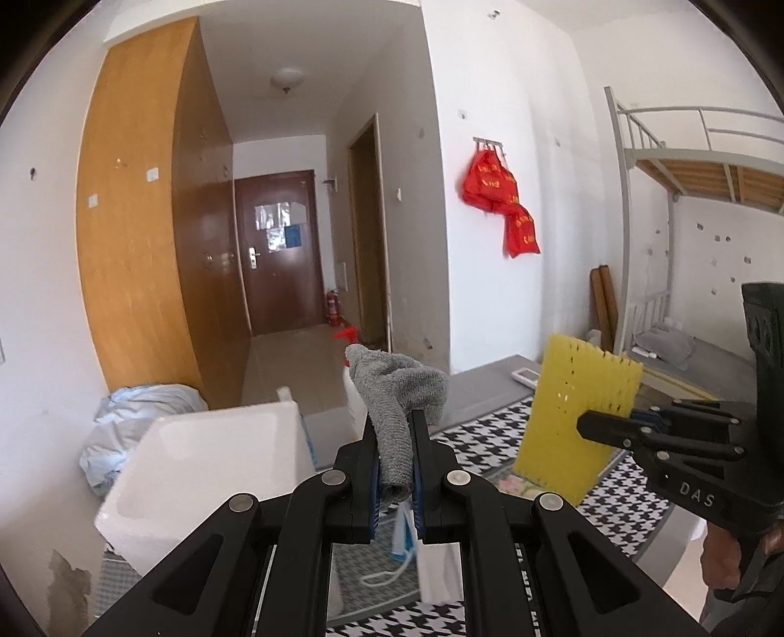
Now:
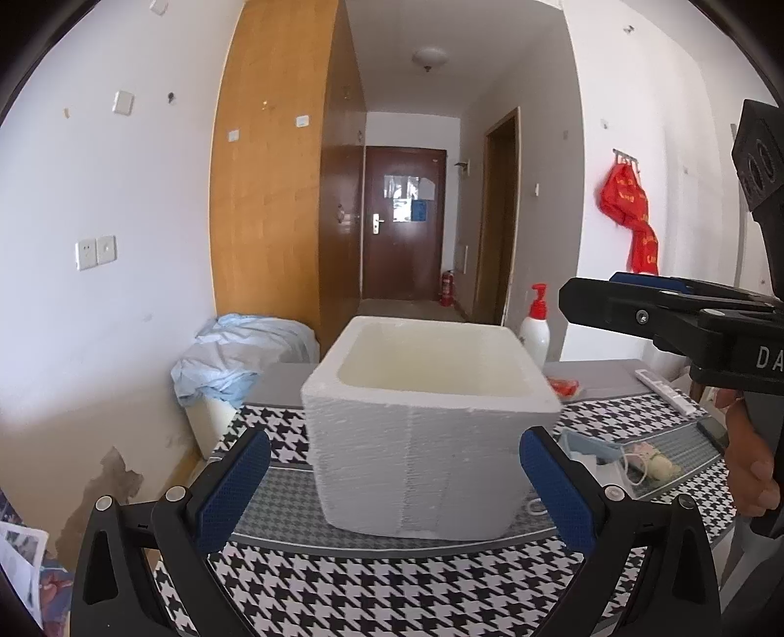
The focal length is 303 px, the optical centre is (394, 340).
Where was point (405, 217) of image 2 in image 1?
[280, 246]
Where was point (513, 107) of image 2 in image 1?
[371, 114]
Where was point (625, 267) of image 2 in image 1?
[501, 253]
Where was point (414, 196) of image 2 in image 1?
[287, 223]
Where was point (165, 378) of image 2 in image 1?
[76, 470]
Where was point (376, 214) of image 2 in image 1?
[252, 248]
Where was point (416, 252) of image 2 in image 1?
[297, 278]
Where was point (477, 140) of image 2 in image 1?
[341, 154]
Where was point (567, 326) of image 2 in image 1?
[450, 326]
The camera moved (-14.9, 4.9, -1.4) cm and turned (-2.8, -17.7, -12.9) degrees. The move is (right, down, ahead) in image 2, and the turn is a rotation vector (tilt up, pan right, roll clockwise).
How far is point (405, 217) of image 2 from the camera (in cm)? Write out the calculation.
Same point in image 1: (280, 246)
Lens distortion: too large to triangulate
Depth by eye ≈ 361.3 cm
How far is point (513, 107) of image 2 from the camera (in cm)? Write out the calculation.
Same point in image 1: (371, 114)
Lens distortion: too large to triangulate
Depth by eye ≈ 167.9 cm
